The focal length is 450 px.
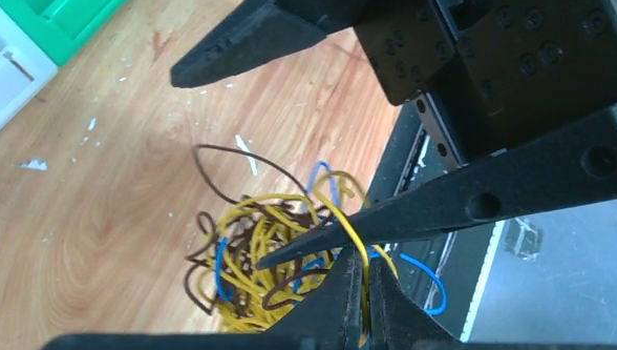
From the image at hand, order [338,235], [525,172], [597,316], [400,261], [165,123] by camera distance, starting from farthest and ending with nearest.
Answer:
[597,316]
[400,261]
[165,123]
[338,235]
[525,172]

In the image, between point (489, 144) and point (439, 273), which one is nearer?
point (489, 144)

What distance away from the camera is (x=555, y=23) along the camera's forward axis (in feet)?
0.363

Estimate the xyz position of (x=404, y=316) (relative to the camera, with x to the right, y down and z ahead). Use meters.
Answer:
(0.019, 0.028, 0.087)

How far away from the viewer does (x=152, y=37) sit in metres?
0.351

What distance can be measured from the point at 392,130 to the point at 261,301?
0.293 meters

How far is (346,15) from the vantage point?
17.9cm

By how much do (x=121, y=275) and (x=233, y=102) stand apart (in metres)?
0.151

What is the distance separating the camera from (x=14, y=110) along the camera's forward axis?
0.935 ft

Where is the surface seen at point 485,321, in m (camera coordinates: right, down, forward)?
(0.184, 0.152, 0.444)

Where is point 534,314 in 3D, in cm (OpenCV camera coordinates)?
(25.5, 15.7, 47.3)

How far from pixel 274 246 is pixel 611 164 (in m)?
0.125

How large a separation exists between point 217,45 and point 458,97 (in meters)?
0.088

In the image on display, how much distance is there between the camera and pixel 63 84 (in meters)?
0.325

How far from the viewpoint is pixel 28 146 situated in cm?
31.2

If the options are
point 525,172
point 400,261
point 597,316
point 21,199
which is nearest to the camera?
point 525,172

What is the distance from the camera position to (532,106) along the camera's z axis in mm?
127

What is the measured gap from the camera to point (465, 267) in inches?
17.38

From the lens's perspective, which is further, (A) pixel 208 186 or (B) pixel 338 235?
(A) pixel 208 186

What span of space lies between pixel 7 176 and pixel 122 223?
0.231 feet

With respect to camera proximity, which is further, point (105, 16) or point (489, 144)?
point (105, 16)

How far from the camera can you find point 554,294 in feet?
1.612

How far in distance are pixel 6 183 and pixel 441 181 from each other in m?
0.285
